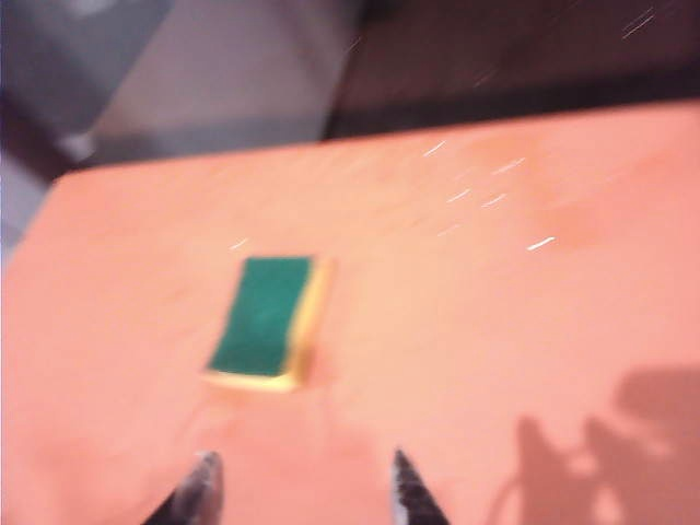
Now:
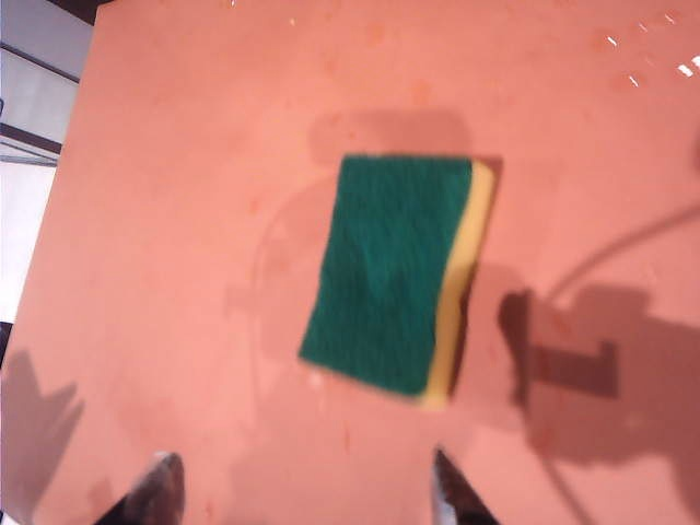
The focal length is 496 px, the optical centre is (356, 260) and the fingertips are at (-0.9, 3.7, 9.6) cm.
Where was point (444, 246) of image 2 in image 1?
[301, 301]
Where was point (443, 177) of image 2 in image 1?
[304, 268]
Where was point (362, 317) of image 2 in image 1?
[248, 343]
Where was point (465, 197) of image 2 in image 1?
[315, 276]
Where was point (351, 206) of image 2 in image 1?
[247, 284]
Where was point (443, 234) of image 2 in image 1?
[300, 296]
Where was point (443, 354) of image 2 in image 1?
[298, 360]
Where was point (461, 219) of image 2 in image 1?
[312, 288]
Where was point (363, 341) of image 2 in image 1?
[248, 356]
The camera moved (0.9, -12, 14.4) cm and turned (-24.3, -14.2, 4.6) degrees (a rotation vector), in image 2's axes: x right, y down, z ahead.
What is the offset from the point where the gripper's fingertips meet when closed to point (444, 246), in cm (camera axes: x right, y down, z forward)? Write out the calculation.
Match in image 1: (301, 301)
Lens distortion: small
Without the rotation = (301, 301) rotated by (24.3, 14.2, -4.6) degrees = (421, 82)
Shift in y = 82 - 246 = -164 px
Pixels from centre = 82 - 260 = -178 px
Depth = (focal length · move down - pixels from centre · move ahead) / shift = (496 · (-12) - (-178) · 14.4) / (-164) = (-5952 - (-2563.2)) / (-164) = -3388.8 / (-164) = 20.7 cm
Right of the camera = (x - centre x) · depth / focal length = (444 - 356) · 20.7 / 496 = 3.7 cm
Down from the camera = (y - centre y) · depth / focal length = (246 - 260) · 20.7 / 496 = -0.6 cm
From the fingertips = (right, down, depth) - fingertips = (3.7, -0.6, 20.7) - (-0.9, 3.7, 9.6) = (4.6, -4.3, 11.1) cm
If I closed now, would that point be between the fingertips? no
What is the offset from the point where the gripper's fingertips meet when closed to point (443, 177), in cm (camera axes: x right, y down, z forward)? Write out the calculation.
Match in image 1: (304, 268)
Lens distortion: small
Without the rotation = (304, 268) rotated by (24.3, 14.2, -4.6) degrees = (422, 44)
Shift in y = 44 - 177 = -133 px
Pixels from centre = 44 - 260 = -216 px
Depth = (focal length · move down - pixels from centre · move ahead) / shift = (496 · (-12) - (-216) · 14.4) / (-133) = (-5952 - (-3110.4)) / (-133) = -2841.6 / (-133) = 21.4 cm
Right of the camera = (x - centre x) · depth / focal length = (443 - 356) · 21.4 / 496 = 3.8 cm
Down from the camera = (y - centre y) · depth / focal length = (177 - 260) · 21.4 / 496 = -3.6 cm
From the fingertips = (right, down, depth) - fingertips = (3.8, -3.6, 21.4) - (-0.9, 3.7, 9.6) = (4.7, -7.3, 11.8) cm
If I closed now, would that point be between the fingertips? no
